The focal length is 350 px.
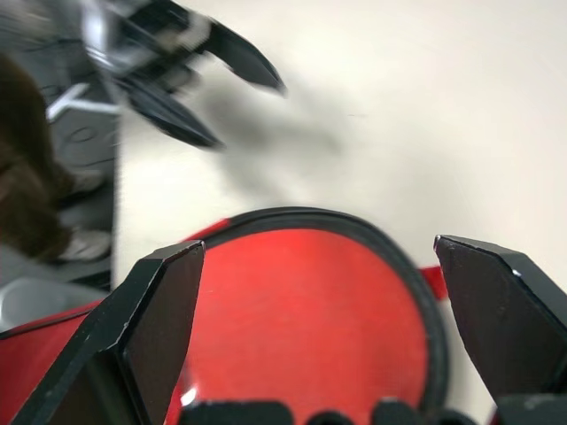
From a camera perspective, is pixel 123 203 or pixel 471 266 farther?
pixel 123 203

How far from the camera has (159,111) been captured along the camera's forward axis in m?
0.227

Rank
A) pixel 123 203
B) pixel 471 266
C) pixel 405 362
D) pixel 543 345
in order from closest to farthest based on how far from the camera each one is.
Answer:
pixel 543 345 → pixel 471 266 → pixel 405 362 → pixel 123 203

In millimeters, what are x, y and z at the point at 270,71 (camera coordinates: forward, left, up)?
(248, 6, 100)

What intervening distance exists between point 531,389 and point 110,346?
0.249 ft

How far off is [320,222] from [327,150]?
0.249 ft

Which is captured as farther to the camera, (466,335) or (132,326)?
(466,335)

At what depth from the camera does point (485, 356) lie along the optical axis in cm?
7.8

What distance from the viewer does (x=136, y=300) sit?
66 mm

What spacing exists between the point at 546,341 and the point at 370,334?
0.163 m

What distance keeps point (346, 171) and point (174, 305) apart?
23.4cm

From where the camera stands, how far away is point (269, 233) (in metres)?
0.259

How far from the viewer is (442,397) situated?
0.194 meters

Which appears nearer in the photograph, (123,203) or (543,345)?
(543,345)

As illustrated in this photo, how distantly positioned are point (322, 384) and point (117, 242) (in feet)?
0.585

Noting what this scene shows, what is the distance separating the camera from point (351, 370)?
0.204 metres

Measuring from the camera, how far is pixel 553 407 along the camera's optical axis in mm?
50

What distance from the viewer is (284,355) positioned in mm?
213

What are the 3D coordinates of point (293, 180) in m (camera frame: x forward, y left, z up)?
(0.287, -0.012, 0.026)

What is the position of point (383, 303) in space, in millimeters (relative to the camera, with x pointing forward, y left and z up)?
(226, -67, -59)

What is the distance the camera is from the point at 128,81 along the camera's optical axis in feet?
0.781

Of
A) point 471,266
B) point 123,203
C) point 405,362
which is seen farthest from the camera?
point 123,203

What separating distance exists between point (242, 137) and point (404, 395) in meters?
0.236
